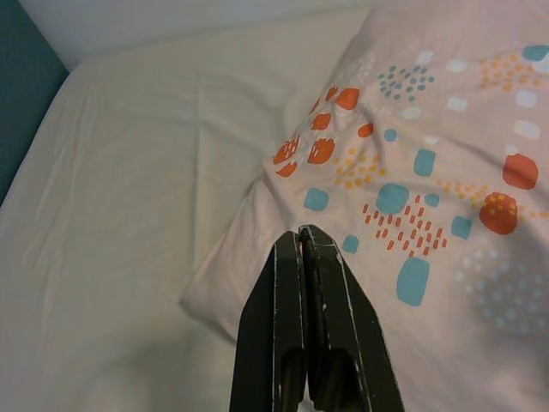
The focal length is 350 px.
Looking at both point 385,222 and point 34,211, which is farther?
point 34,211

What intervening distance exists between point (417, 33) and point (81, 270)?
21.53 inches

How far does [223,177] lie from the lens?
555 millimetres

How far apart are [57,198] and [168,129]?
0.224 metres

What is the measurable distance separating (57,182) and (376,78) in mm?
565

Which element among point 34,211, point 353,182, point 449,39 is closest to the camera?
point 353,182

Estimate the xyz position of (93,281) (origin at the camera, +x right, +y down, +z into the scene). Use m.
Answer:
(-0.262, 0.108, 0.497)

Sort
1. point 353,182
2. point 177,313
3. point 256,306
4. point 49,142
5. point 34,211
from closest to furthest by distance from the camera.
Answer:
point 256,306
point 353,182
point 177,313
point 34,211
point 49,142

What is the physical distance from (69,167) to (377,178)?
1.876ft

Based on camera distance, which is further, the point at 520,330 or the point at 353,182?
the point at 353,182

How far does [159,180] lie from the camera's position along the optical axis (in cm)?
58.2

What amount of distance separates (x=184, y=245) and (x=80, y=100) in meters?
0.480

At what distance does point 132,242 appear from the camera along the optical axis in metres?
0.523

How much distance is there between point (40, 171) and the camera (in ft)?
2.128

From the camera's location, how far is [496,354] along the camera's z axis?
255 mm

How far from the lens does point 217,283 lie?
13.73 inches

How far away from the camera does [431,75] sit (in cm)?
36.3

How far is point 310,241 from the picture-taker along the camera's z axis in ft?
0.292

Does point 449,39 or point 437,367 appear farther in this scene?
point 449,39

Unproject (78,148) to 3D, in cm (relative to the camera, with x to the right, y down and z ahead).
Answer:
(-38.1, -11.0, 66.9)

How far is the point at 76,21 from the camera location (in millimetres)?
782

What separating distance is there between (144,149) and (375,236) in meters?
0.480

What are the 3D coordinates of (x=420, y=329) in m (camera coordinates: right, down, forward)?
(0.109, 0.094, 0.266)
